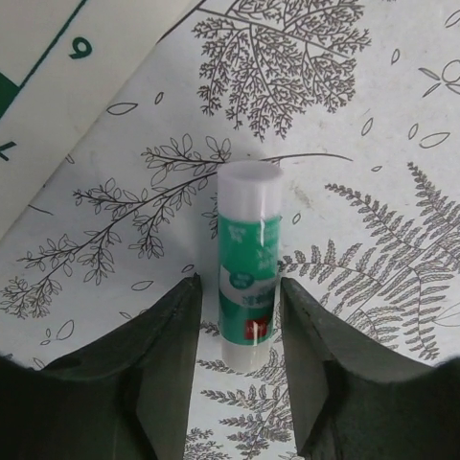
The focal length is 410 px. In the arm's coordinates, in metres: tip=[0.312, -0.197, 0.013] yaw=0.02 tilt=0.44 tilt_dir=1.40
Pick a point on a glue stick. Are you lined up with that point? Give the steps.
Glue stick: pixel (250, 179)
Spot straight below the gripper: (236, 286)
Offset right in the image ~ 0.003 m
Offset up in the image ~ 0.044 m
Image right, in the arm's axes = (cos(yaw), sin(yaw)) = (cos(0.02), sin(0.02)) = (1.000, 0.020)
Image up, in the arm's axes = (-sin(yaw), cos(yaw)) = (-0.020, 1.000)
Move = offset right * image right + offset up * image up = 0.003 * (1.000, 0.020) + 0.044 * (-0.020, 1.000) = (0.002, 0.044) m
Goal = tip + move = (0.312, -0.197) + (0.002, 0.044) = (0.314, -0.153) m
Distance to move = sqrt(0.002**2 + 0.044**2) = 0.044 m
Lined up (within 0.02 m)? 0.044 >= 0.02, so no
